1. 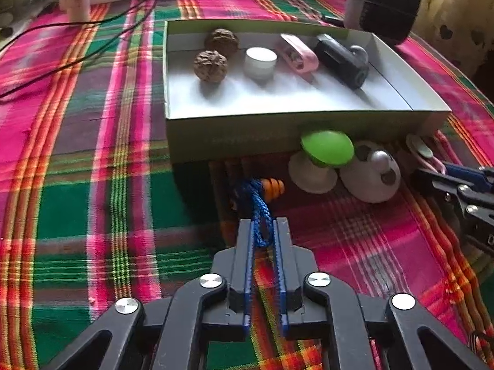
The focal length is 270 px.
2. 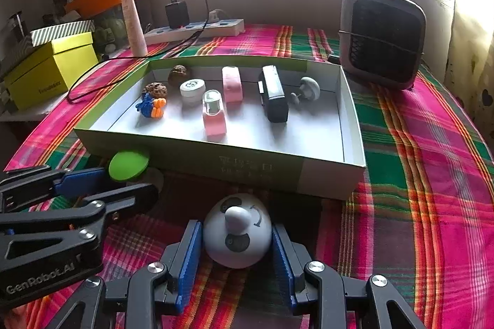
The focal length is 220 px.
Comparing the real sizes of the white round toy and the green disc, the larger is the white round toy.
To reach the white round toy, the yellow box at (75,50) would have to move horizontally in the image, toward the right.
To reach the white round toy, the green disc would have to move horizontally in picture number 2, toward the right.
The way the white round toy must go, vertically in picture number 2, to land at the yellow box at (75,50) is up.
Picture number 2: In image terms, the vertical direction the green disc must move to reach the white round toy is down.
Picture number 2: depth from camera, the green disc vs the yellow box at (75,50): closer
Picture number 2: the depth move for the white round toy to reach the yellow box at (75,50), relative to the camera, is farther
